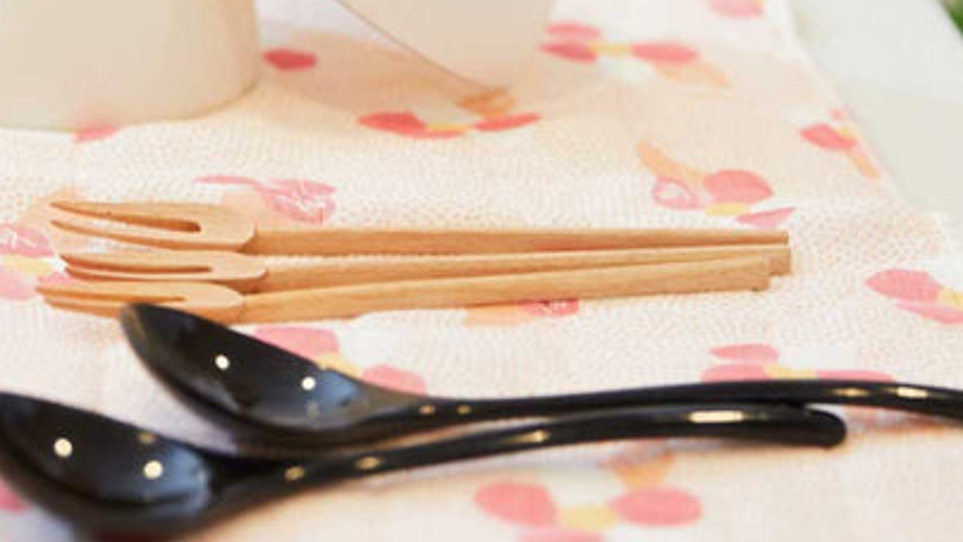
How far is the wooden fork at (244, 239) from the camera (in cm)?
75.2
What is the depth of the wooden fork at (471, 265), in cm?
72.5
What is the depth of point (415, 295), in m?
0.719
